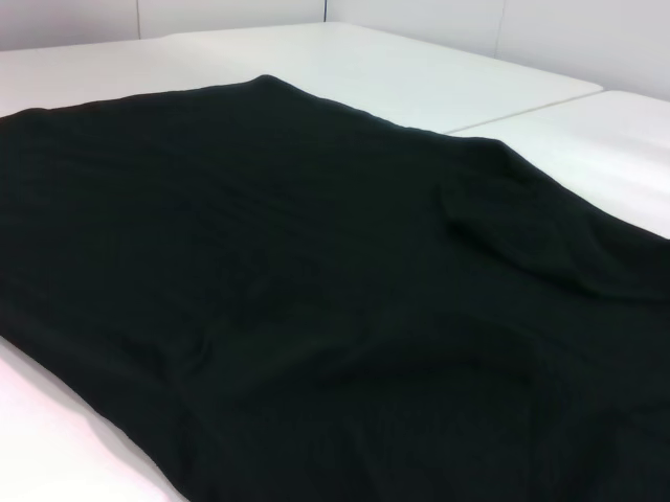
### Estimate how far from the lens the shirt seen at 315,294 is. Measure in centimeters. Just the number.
40.1

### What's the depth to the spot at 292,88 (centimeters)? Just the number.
80.2

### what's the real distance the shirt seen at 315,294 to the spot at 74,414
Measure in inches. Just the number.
6.2

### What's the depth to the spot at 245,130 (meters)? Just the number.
0.660

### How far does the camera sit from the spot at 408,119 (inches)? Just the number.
29.6

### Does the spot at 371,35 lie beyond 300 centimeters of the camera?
no

